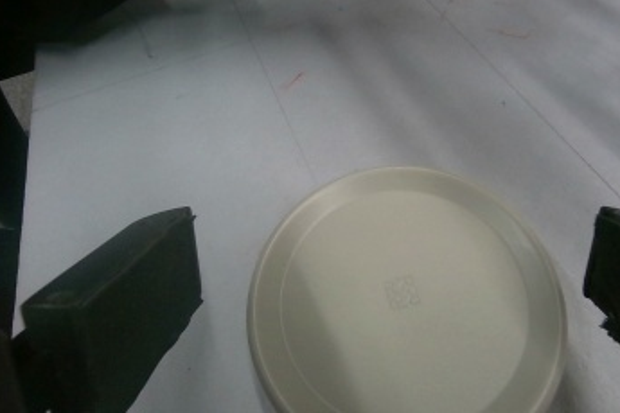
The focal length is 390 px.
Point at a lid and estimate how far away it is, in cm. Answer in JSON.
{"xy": [407, 309], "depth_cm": 9.8}
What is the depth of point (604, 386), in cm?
10.2
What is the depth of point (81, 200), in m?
0.149
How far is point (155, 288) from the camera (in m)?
0.070
